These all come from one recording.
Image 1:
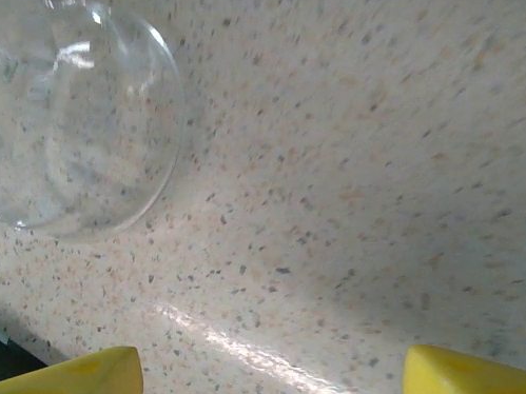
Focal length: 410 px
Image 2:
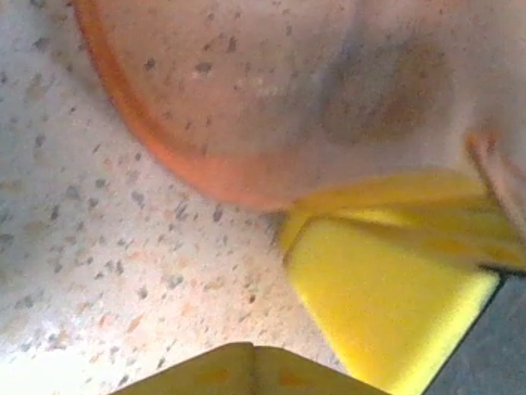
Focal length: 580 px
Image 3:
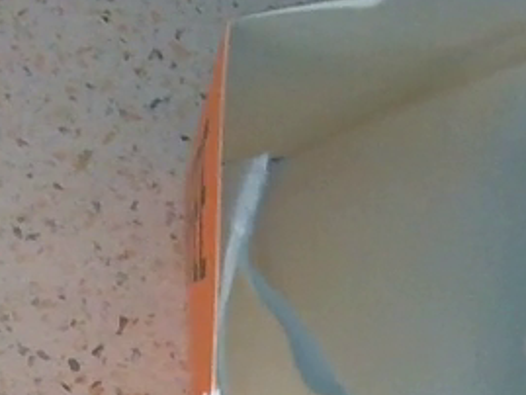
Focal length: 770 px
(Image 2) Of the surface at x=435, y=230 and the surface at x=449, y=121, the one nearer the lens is the surface at x=435, y=230.
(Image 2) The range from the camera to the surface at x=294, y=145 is 154 mm.
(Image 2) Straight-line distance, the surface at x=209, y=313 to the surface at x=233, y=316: 9 mm.
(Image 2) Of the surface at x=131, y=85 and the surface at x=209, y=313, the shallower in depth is the surface at x=131, y=85.
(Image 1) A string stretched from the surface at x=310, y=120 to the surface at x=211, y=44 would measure 60 mm.
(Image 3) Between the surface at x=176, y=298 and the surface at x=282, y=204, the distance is 36 mm.
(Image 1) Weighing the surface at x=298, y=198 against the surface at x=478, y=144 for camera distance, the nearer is the surface at x=478, y=144.
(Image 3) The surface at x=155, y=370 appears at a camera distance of 189 mm.
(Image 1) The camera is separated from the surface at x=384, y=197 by 154 mm.
